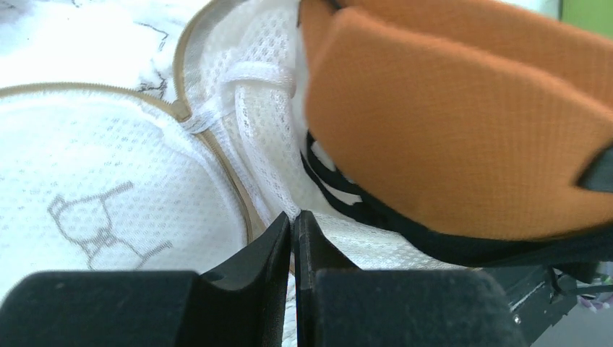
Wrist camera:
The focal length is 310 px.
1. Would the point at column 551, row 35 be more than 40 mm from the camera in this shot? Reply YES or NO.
YES.
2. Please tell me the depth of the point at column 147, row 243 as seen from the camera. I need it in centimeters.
~17.5 cm.
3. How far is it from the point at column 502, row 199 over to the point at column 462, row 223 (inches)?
~0.7 in.
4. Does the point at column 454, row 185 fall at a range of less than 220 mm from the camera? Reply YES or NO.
YES.
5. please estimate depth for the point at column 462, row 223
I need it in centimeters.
~11.1 cm.
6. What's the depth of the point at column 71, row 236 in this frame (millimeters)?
~159 mm.
